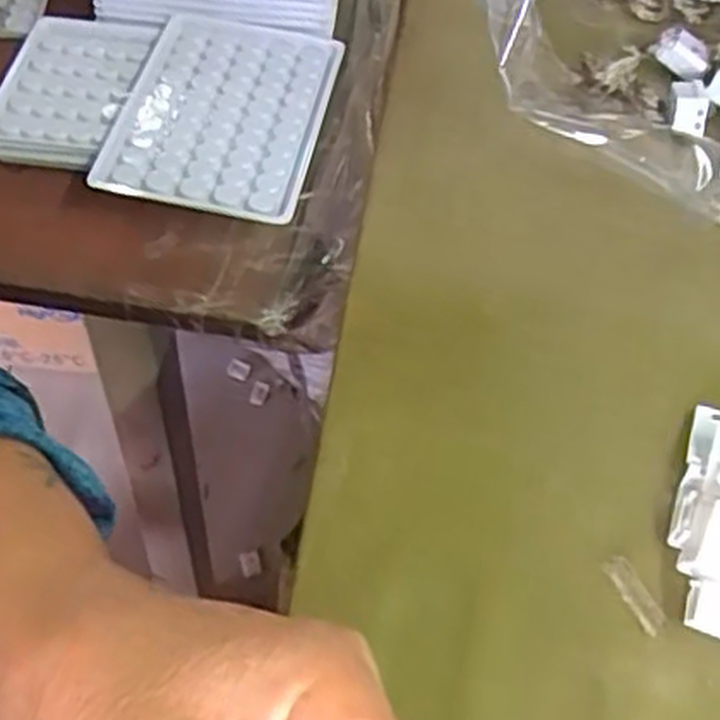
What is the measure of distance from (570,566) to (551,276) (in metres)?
0.116

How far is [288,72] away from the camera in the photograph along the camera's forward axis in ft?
1.538

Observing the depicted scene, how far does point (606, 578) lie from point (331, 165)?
235 millimetres

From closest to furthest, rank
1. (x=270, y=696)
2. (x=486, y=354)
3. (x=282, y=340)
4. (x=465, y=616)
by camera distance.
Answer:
(x=270, y=696) → (x=465, y=616) → (x=486, y=354) → (x=282, y=340)

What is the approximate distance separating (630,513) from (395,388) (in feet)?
0.293

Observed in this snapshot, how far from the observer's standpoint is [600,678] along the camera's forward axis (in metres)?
0.299

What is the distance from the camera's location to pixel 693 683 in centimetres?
30.2

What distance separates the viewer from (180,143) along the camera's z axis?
0.445m

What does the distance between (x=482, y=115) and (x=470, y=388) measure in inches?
5.65

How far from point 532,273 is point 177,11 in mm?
244

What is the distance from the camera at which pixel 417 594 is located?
1.027ft

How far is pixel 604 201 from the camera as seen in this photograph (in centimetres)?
39.8

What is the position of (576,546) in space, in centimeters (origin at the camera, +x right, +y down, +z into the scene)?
(7.0, 5.8, 32.2)

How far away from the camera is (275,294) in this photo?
42.2cm

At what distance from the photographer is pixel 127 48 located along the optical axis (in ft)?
1.587

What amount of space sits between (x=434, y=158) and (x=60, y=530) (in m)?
0.231

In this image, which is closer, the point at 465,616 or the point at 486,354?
the point at 465,616

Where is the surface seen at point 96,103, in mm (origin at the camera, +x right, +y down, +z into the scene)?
(-130, -127, 459)

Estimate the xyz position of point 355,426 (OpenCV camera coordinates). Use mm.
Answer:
(-2, 21, 342)

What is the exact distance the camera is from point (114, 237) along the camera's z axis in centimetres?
43.9

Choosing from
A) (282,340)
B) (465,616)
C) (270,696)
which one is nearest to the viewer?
(270,696)

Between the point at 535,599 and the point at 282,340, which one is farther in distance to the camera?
the point at 282,340
